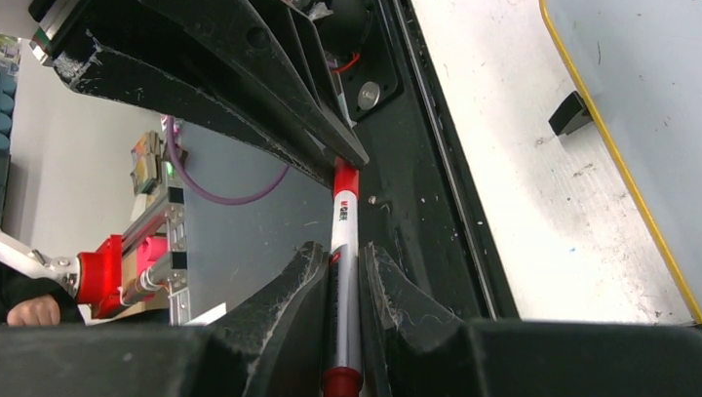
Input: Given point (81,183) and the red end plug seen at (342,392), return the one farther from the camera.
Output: Point (81,183).
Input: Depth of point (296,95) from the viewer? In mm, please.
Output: Roughly 170 mm.
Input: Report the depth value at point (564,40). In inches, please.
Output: Close to 10.8 in.
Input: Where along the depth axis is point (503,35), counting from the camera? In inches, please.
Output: I'd estimate 13.2 in.
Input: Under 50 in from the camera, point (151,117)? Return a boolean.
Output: False
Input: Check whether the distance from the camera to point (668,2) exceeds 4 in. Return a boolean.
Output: True
